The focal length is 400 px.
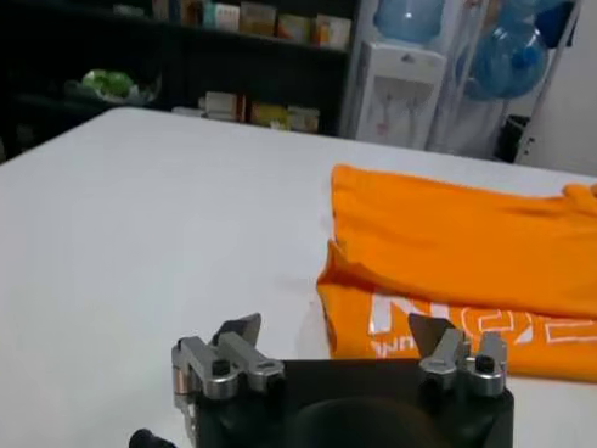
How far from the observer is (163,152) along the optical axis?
1.677 feet

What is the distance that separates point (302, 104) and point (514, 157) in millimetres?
1014

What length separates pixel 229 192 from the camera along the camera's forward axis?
0.433m

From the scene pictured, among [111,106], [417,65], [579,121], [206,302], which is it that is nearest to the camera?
[206,302]

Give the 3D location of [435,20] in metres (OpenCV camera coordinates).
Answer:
(0.539, -0.796, 1.533)

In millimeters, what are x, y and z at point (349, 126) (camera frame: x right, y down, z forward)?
(225, -427, 1744)

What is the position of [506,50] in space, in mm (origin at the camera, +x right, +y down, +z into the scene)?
(770, -640, 1431)

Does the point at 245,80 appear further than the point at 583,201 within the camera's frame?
Yes

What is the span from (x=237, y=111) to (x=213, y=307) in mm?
1706

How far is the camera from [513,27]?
5.020 ft

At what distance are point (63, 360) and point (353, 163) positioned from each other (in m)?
0.426

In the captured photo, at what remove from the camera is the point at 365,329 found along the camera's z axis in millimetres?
267

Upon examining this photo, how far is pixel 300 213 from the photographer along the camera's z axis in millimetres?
409

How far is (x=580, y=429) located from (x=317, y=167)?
391 mm

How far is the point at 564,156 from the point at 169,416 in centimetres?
237.8

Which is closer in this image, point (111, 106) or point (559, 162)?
point (111, 106)

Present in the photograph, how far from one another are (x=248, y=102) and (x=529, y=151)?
4.789 feet

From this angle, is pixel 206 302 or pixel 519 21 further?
pixel 519 21

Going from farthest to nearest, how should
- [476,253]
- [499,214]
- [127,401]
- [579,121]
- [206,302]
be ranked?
[579,121] → [499,214] → [476,253] → [206,302] → [127,401]

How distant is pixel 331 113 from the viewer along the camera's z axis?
1.909m

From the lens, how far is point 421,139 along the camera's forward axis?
1.648 meters

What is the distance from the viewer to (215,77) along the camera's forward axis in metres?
1.897

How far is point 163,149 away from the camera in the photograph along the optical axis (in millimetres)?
520
